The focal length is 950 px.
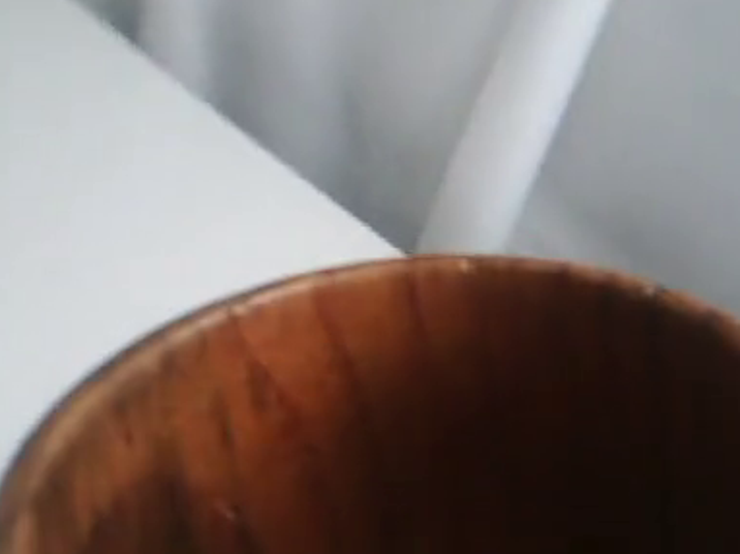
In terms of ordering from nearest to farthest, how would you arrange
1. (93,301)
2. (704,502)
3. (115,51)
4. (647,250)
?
(704,502) < (93,301) < (647,250) < (115,51)

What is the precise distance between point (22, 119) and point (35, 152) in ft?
0.151

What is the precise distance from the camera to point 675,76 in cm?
62.6

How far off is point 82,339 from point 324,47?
14.70 inches

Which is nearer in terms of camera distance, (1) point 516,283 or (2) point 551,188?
(1) point 516,283

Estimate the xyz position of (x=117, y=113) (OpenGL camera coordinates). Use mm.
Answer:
(-194, 126, -764)

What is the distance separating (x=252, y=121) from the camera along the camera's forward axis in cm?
92.0

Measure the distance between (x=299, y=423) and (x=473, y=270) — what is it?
28 mm

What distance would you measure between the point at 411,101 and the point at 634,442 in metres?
0.672

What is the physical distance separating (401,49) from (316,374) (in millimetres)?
668

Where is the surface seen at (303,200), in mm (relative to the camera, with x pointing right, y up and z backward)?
(-49, 57, -717)

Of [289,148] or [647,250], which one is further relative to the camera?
[289,148]

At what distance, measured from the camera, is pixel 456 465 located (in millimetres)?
121

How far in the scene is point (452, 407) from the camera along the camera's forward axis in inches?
4.70

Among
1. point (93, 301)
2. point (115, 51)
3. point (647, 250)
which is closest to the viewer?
point (93, 301)

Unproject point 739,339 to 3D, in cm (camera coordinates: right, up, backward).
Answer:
(3.8, -0.6, -9.7)

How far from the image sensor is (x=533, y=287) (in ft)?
0.370

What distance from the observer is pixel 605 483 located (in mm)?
115

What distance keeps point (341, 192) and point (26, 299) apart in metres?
0.355

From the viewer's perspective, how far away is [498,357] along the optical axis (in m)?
0.117

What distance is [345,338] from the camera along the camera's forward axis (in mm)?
115

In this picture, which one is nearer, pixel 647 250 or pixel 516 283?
pixel 516 283

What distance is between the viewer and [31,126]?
71.9 cm
